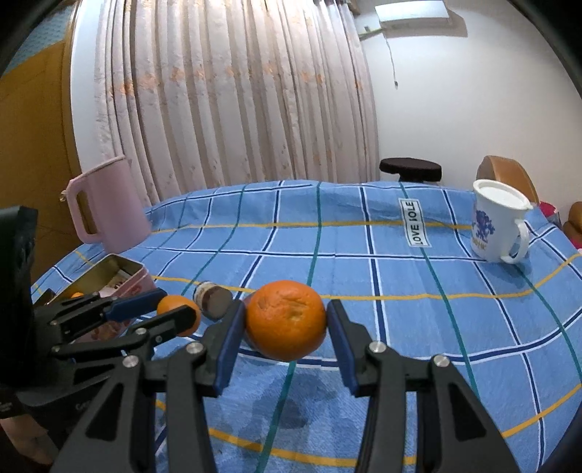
The range from the camera to pixel <401, 125> is 1890 mm.
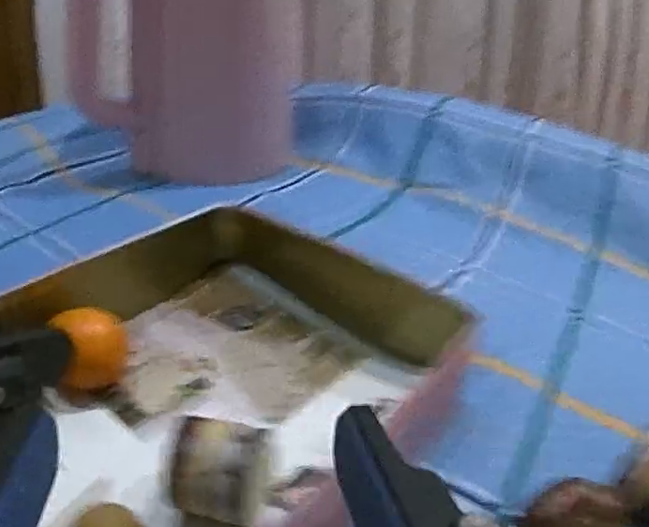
The range from the camera to pixel <405, 12> is 1150 mm.
